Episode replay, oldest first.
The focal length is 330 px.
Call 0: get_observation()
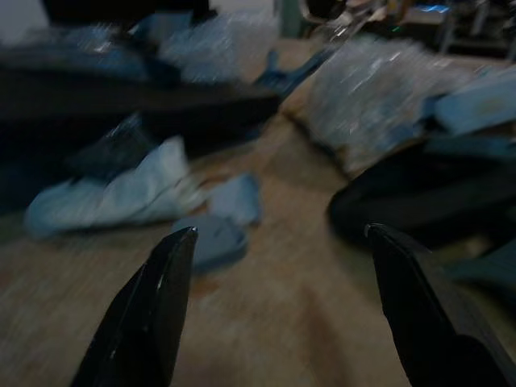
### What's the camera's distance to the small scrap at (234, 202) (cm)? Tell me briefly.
19.6cm or so.

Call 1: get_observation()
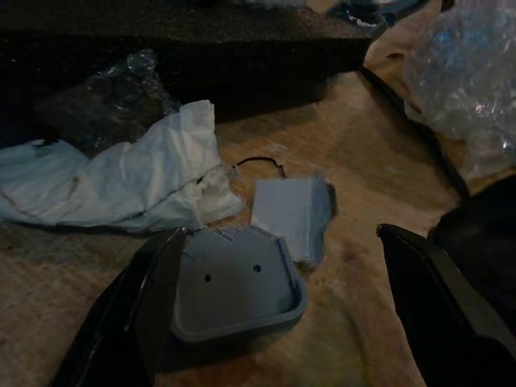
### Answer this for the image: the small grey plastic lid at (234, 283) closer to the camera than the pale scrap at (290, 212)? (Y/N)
Y

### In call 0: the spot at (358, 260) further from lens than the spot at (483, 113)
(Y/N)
N

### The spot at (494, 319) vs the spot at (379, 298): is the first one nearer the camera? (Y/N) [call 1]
Y

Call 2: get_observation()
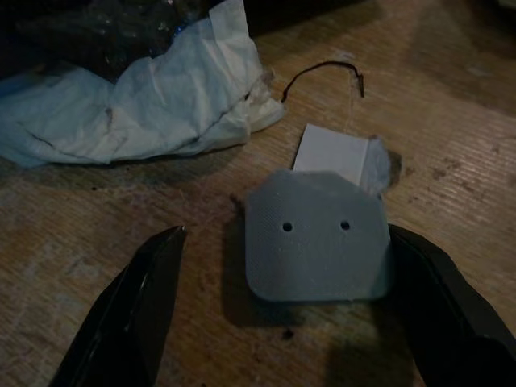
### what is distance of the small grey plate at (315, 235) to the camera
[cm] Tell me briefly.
Its depth is about 9.6cm.

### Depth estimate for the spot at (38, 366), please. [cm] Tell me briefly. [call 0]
The spot at (38, 366) sits about 12.5cm away.

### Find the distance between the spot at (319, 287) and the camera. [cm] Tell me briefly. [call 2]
I'd estimate 8.9cm.

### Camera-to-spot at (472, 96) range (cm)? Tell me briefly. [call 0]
The camera is 20.1cm from the spot at (472, 96).

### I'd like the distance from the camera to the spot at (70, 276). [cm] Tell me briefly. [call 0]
Approximately 16.0cm.

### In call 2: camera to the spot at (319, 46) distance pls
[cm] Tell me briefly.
That's 16.8cm.

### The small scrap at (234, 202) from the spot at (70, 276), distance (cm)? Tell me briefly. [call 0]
About 9.2cm apart.

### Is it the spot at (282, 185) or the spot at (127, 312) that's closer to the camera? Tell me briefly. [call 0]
The nearer one is the spot at (127, 312).

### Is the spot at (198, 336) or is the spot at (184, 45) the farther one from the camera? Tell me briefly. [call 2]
The more distant is the spot at (184, 45).

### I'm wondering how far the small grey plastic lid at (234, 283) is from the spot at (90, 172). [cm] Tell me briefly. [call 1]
They're about 6.5cm apart.

